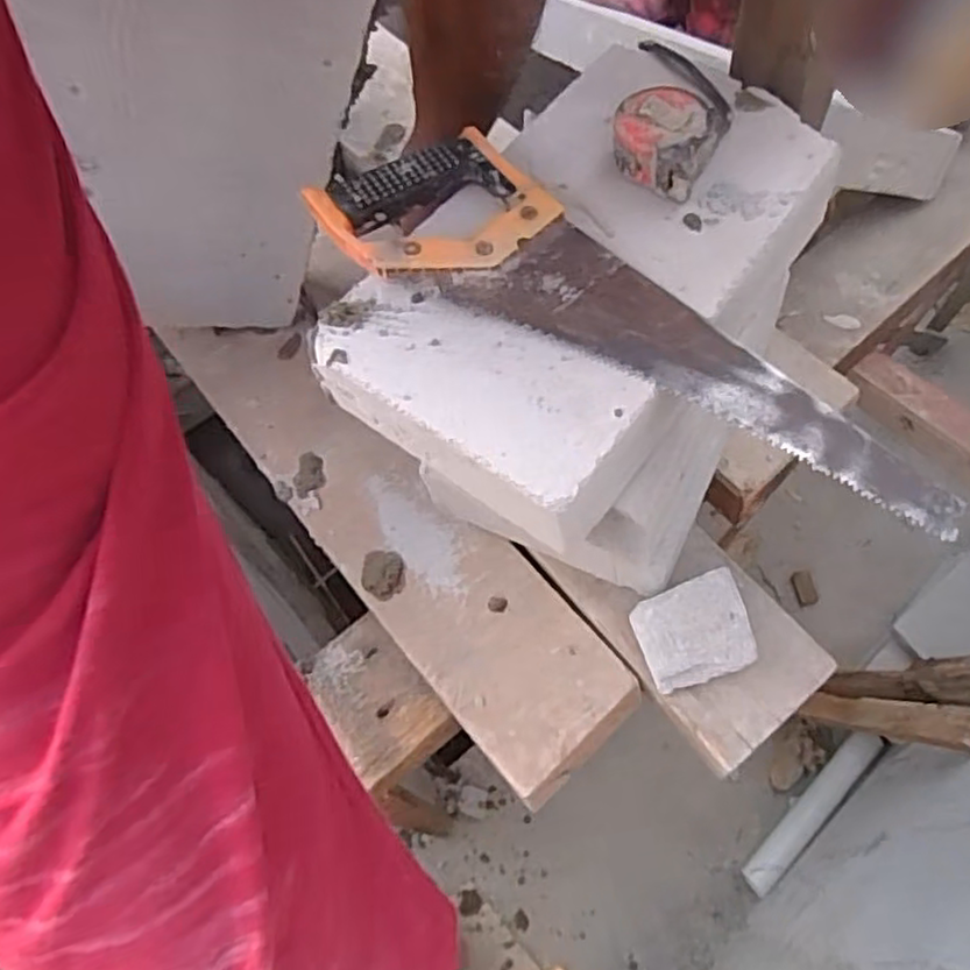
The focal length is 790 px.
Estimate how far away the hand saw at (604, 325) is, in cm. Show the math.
Opposite edges: (303, 192), (962, 504)
Physical size ≈ 42.7 cm
Apparent size = √((962 − 303)² + (504 − 192)²) = 729 px
Distance from the camera = focal length × physical size / apparent size = 790 × 42.7 / 729 = 46.3 cm
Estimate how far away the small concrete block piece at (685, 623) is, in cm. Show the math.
Opposite edges: (641, 653), (747, 612)
Physical size ≈ 8.2 cm
Apparent size = √((747 − 641)² + (653 − 612)²) = 114 px
Distance from the camera = focal length × physical size / apparent size = 790 × 8.2 / 114 = 56.8 cm
